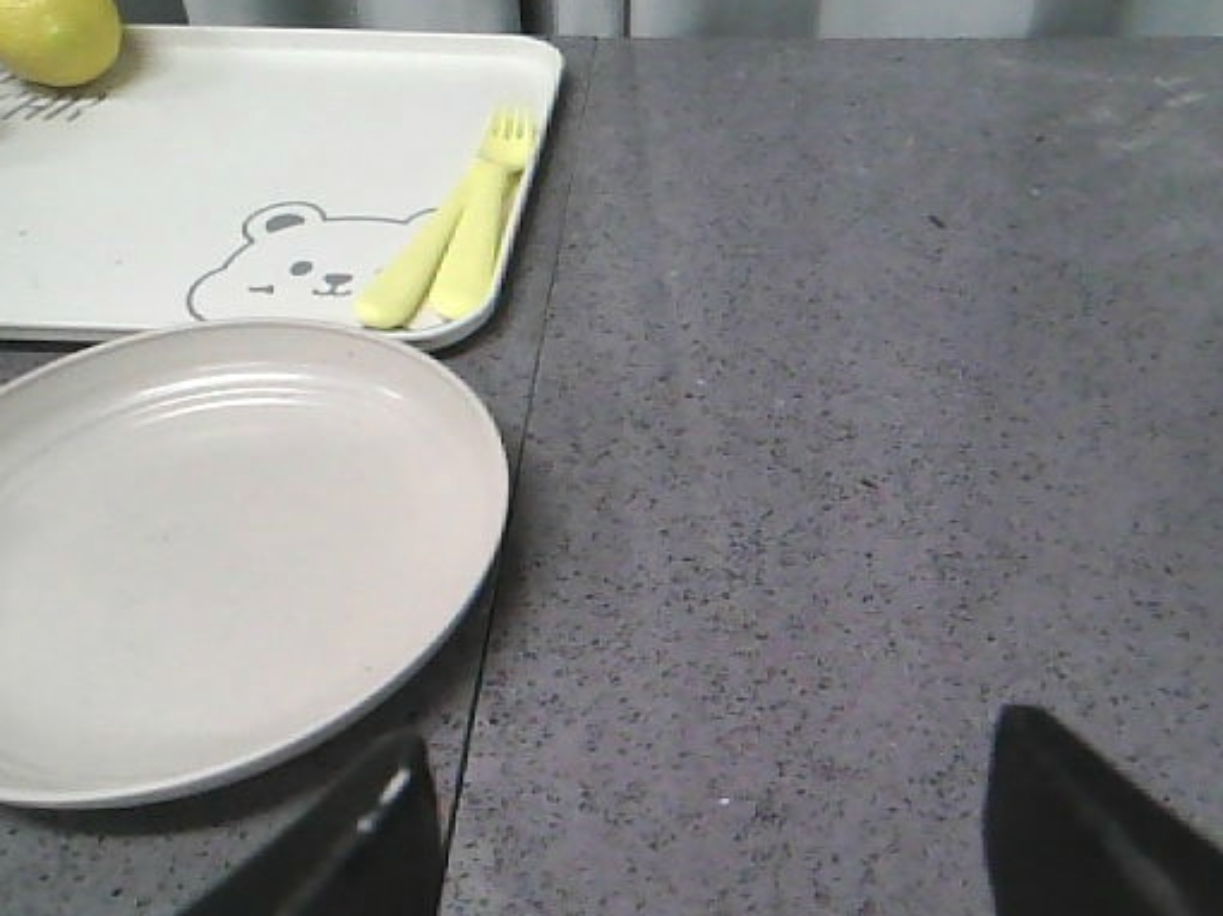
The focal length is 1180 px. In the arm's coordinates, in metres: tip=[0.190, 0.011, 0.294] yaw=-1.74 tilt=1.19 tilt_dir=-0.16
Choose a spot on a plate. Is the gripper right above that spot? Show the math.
Plate: pixel (217, 531)
Going straight down, the gripper lands: below the image
Error right in the image ≈ -0.172 m
Error up in the image ≈ 0.215 m
Image right, in the arm's axes = (cos(yaw), sin(yaw)) = (cos(-1.74), sin(-1.74)) = (-0.168, -0.986)
Image up, in the arm's axes = (-sin(yaw), cos(yaw)) = (0.986, -0.168)
Move = error right · image right + error up · image up = -0.172 · (-0.168, -0.986) + 0.215 · (0.986, -0.168) = (0.241, 0.133) m
Goal = tip + move = (0.190, 0.011) + (0.241, 0.133) = (0.431, 0.144) m
Length of the move = √(0.241² + 0.133²) = 0.275 m
Lined up (within 0.02 m)? 0.275 ≥ 0.02, so no
